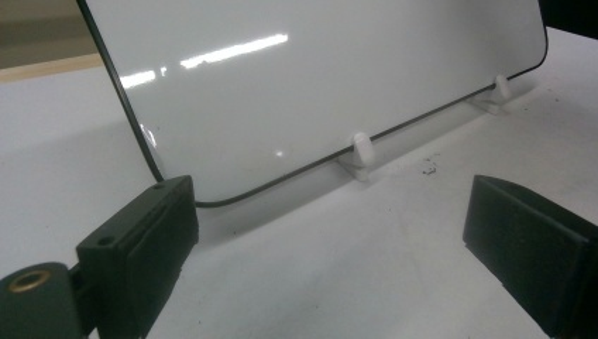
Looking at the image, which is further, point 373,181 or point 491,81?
point 491,81

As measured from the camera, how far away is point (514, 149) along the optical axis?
25.5cm

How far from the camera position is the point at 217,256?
176 millimetres

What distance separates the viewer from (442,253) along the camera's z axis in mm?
182

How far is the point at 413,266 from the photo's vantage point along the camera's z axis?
17.5 cm

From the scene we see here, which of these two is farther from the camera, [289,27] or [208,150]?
[289,27]

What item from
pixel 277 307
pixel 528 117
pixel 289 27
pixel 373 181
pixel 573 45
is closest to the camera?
pixel 277 307

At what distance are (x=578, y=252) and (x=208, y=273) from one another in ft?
0.52

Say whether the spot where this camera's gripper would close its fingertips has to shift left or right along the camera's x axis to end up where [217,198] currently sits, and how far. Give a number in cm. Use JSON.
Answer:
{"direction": "left", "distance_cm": 5.4}

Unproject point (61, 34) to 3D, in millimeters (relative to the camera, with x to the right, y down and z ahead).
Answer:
(-818, -464, 1044)

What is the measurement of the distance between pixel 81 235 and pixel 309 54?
0.18 metres

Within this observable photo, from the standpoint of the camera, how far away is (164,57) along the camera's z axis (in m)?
0.16

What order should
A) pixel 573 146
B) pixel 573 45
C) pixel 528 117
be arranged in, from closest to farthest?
pixel 573 146 < pixel 528 117 < pixel 573 45

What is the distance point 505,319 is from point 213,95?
0.634 ft

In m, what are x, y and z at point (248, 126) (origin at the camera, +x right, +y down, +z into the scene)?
(-0.029, -0.025, 0.176)

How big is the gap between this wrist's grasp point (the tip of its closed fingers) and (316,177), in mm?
110

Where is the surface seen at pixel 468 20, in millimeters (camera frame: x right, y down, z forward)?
(146, -128, 261)

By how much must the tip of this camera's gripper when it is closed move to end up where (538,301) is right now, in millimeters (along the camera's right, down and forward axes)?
(45, 23, -44)

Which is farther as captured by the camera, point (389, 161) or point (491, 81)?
point (491, 81)

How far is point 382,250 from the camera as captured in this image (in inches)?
7.17

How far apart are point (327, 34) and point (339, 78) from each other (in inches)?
1.13

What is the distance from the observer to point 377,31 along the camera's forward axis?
0.710ft

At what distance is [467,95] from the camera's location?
0.26m

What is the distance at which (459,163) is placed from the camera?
0.787 ft

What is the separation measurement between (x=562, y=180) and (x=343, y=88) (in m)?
0.18

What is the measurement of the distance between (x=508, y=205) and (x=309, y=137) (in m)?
0.13

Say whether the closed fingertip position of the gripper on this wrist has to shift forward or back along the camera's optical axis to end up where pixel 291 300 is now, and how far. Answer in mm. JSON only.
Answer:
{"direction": "forward", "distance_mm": 46}
